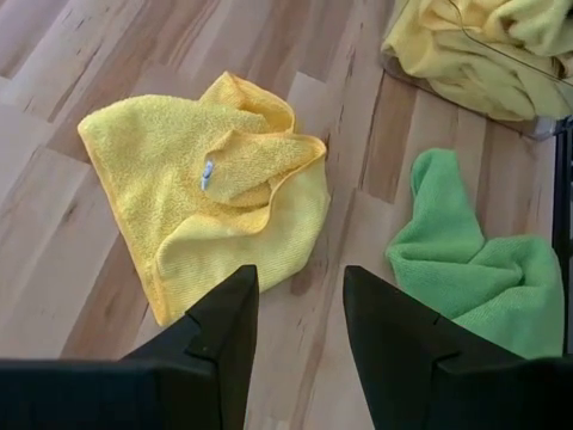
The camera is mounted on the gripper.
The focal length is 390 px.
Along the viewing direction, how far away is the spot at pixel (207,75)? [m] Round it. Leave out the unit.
0.37
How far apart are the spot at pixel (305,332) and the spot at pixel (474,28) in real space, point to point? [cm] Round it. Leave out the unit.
32
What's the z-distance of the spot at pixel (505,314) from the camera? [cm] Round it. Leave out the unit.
31
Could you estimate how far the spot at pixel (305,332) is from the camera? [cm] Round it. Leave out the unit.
32
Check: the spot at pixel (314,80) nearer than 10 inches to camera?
no
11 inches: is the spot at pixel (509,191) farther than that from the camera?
yes
